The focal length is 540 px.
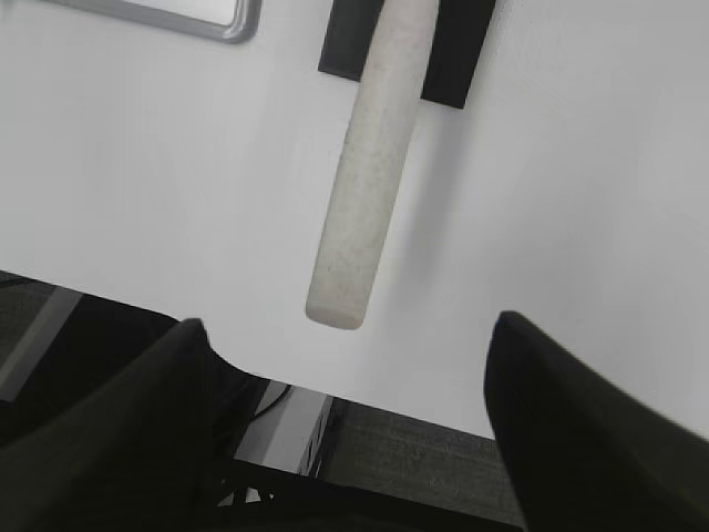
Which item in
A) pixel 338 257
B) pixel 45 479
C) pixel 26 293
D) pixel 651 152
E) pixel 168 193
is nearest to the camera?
pixel 45 479

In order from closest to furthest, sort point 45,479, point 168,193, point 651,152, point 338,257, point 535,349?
point 45,479, point 535,349, point 338,257, point 651,152, point 168,193

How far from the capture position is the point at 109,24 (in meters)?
0.281

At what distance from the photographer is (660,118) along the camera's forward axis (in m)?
0.275

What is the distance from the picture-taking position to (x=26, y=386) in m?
0.544

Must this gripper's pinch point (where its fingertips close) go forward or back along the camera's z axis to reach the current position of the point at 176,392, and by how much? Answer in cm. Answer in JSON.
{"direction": "back", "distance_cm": 2.3}

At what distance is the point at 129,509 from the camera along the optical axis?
3.13 inches

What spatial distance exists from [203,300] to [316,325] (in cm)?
6.8

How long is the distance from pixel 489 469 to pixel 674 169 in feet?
3.018

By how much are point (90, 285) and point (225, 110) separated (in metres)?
0.135

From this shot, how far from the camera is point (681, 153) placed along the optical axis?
0.279 meters

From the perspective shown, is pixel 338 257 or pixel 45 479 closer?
pixel 45 479

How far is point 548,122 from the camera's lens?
280 millimetres

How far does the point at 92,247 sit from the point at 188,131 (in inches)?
3.62

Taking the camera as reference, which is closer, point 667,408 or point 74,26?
point 74,26

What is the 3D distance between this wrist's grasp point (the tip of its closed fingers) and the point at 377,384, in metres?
0.219

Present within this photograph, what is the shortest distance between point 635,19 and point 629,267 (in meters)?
0.127

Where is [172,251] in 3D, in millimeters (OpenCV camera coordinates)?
(-106, 3, 315)

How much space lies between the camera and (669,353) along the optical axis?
0.311m

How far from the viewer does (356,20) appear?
268 millimetres

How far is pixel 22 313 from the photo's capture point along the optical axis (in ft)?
3.791

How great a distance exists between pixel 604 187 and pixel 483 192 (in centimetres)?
6.2

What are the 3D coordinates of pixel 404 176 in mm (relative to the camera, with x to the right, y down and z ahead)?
(26, -37, 293)

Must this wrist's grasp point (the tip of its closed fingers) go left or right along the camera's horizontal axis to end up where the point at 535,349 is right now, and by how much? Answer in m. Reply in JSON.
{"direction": "right", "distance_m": 0.034}

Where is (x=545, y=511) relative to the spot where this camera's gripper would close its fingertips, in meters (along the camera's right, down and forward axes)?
(0.033, 0.019, -0.029)

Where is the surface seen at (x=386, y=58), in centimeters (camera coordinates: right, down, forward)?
(0.8, -4.9, 14.3)
